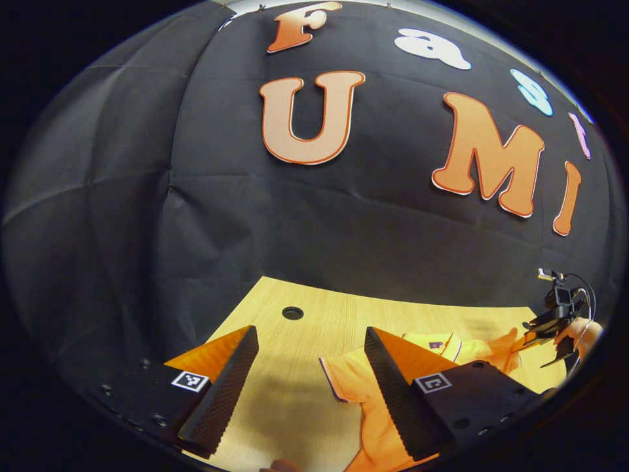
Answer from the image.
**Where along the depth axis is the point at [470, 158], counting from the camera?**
37.7 centimeters

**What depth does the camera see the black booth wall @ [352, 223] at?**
53.4 centimeters

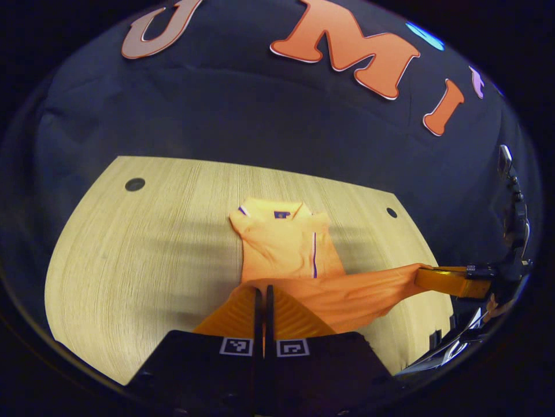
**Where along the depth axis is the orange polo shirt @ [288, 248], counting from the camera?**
36.1 centimeters

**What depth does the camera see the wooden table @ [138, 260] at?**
24.9 centimeters

